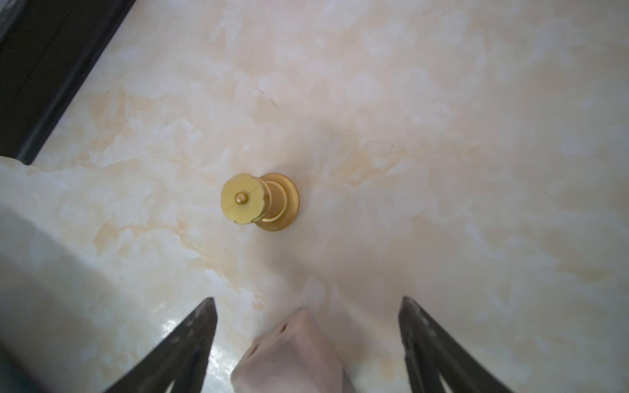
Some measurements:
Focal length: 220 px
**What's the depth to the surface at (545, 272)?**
4.2 inches

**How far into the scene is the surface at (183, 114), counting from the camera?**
5.7 inches

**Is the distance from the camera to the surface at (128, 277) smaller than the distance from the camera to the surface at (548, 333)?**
no

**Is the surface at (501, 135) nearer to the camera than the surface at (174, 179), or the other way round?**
the surface at (501, 135)

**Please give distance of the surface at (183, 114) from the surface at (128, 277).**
4.0 inches

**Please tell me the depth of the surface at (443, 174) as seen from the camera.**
4.7 inches

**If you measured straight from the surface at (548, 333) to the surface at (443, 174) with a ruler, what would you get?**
3.3 inches

